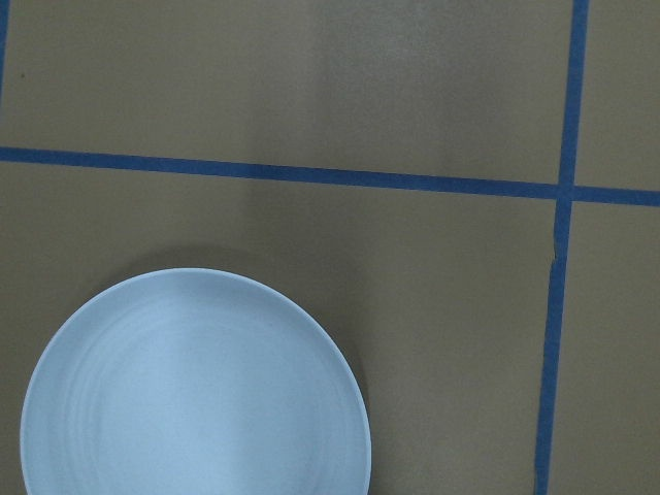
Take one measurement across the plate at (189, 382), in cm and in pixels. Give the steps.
Physical span ≈ 21.7 cm
Edges: (30, 381), (355, 381)
Apparent span = 355 - 30 = 325 px
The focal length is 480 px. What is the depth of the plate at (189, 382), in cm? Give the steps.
Depth = focal length · physical span / apparent span = 480 · 21.7 / 325 = 32.0 cm
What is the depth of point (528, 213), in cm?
31.8
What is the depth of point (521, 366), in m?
0.319
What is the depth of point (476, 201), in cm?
32.1
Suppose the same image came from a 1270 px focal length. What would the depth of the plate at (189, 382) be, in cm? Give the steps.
Depth = focal length · physical span / apparent span = 1270 · 21.7 / 325 = 84.8 cm
